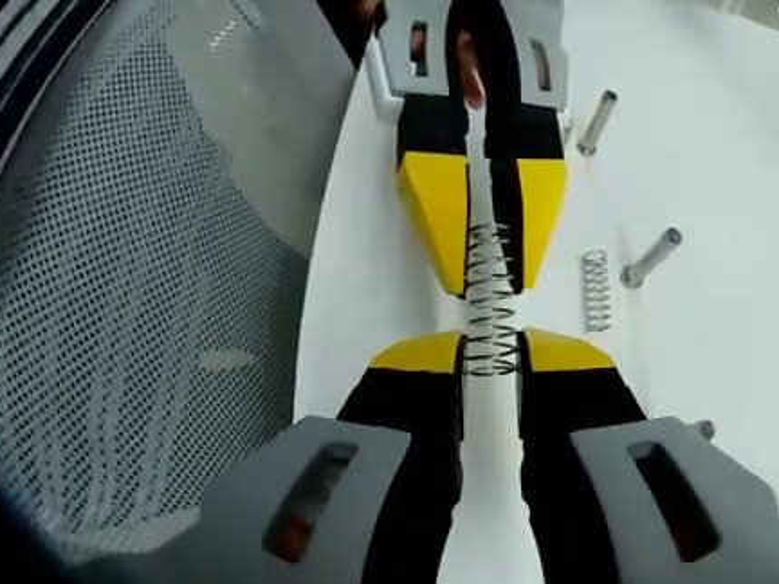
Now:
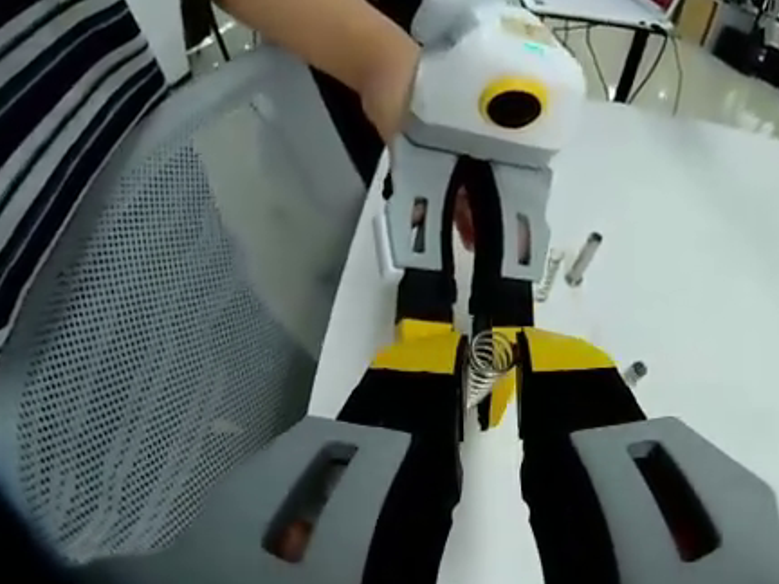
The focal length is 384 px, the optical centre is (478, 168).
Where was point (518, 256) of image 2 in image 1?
[537, 82]
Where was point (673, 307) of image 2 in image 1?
[692, 182]
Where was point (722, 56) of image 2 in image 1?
out of view
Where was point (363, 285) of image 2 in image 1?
[357, 167]
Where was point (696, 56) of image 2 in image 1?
out of view
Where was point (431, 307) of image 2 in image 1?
[440, 138]
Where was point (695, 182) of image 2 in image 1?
[702, 63]
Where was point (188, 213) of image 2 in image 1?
[160, 103]
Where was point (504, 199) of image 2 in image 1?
[513, 24]
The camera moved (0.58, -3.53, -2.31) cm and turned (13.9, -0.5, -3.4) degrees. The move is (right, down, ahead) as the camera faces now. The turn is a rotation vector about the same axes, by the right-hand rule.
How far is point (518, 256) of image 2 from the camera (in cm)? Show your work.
In image 1: (537, 82)
Lens distortion: small
With the camera's turn undone = (537, 82) rotated by (-13.9, 0.5, 3.4) degrees = (541, 180)
Shift in y = 180 - 256 = -76 px
Pixels from centre = 180 - 168 = 12 px
Depth = (focal length * move down - pixels from centre * move ahead) / shift = (384 * (-3.53) - 12 * (-2.31)) / (-76) = (-1355.52 - (-27.72)) / (-76) = -1327.8 / (-76) = 17.5 cm
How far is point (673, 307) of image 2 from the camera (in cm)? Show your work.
In image 1: (692, 182)
Lens distortion: too large to triangulate
Depth: about 30.6 cm
